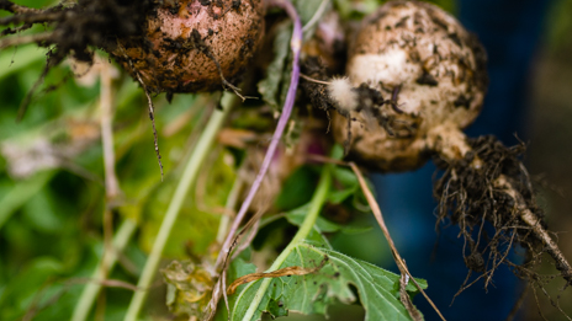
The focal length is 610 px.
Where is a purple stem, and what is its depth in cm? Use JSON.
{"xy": [279, 127], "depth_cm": 24.7}
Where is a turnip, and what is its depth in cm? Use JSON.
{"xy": [187, 9], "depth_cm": 23.8}
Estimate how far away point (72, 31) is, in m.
0.221
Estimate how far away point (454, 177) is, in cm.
26.1
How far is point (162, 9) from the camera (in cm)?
23.6
